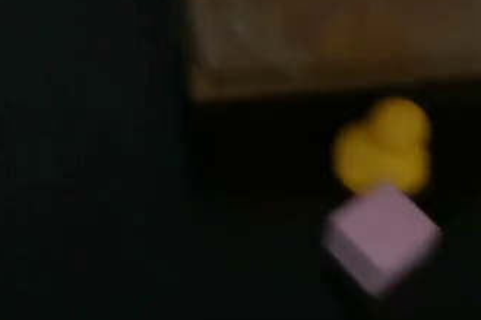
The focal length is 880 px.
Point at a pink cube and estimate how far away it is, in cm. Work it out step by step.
Location: (379, 235)
Opposite edges: (344, 268), (414, 204)
Apparent span = sqrt((414 - 344)**2 + (268 - 204)**2) = 95 px
True span ~ 4.7 cm
Distance from the camera = focal length * true span / apparent span = 880 * 4.7 / 95 = 43.5 cm
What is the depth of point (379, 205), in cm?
42.8
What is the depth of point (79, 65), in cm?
50.6
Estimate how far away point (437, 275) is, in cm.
44.3
